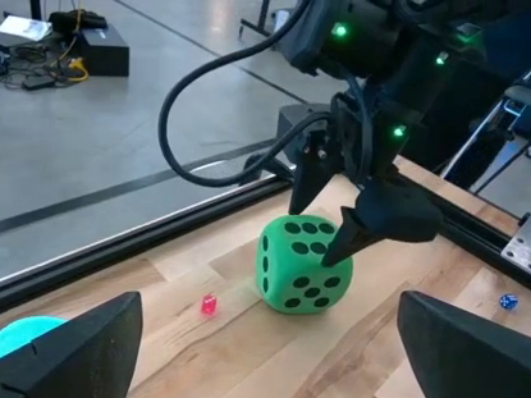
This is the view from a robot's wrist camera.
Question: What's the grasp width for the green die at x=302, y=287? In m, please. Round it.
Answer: It measures about 0.10 m.

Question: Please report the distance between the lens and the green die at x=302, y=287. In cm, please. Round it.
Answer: Approximately 41 cm.

